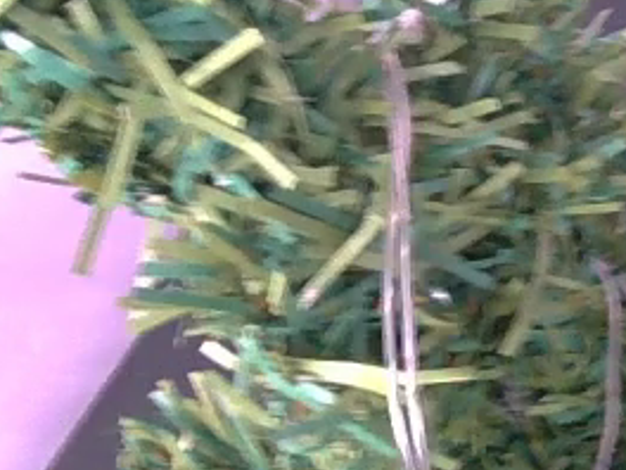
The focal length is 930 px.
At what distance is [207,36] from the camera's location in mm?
94

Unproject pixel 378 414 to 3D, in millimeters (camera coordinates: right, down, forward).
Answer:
(9, 24, 124)

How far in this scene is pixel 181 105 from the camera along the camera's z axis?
0.313 ft

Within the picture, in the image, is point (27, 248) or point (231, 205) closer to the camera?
point (231, 205)

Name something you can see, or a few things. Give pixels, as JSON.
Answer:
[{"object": "thin silvery wire", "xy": [399, 326]}]

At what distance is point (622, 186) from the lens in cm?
13.9

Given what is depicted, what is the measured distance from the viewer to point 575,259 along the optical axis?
151mm

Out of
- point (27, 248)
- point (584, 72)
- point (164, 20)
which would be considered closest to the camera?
point (164, 20)

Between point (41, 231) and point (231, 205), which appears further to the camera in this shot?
point (41, 231)

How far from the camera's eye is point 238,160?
10.8cm

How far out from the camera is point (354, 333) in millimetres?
121

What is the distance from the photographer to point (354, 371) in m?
0.115

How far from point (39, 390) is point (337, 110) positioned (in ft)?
2.332

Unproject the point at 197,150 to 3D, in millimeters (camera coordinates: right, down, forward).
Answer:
(-12, -9, 103)

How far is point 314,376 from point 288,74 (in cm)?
3.8

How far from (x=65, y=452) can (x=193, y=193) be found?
654mm

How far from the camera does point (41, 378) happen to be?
77.4cm
